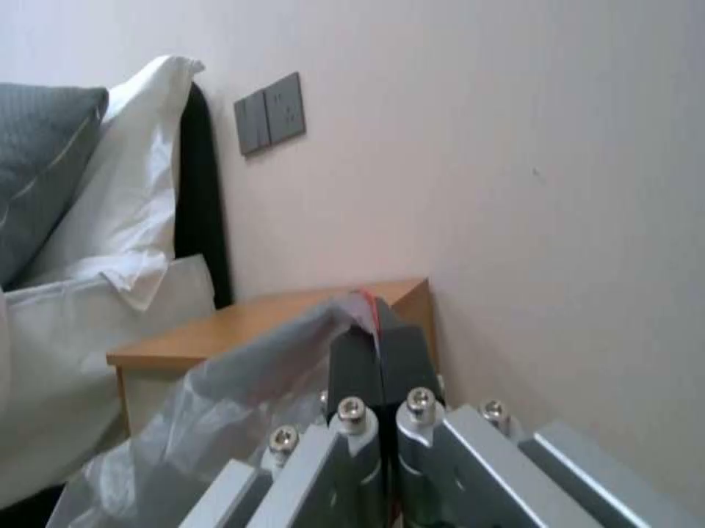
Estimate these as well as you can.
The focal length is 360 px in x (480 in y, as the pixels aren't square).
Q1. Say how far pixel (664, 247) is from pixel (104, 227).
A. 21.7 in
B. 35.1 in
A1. B

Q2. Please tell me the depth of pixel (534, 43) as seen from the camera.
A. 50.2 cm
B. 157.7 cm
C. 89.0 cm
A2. A

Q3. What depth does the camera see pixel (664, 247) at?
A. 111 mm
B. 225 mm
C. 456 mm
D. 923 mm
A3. C

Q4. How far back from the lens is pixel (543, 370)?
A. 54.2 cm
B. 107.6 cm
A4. A

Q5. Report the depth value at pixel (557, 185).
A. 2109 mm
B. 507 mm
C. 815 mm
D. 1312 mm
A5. B

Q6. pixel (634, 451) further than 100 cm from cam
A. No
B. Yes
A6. A

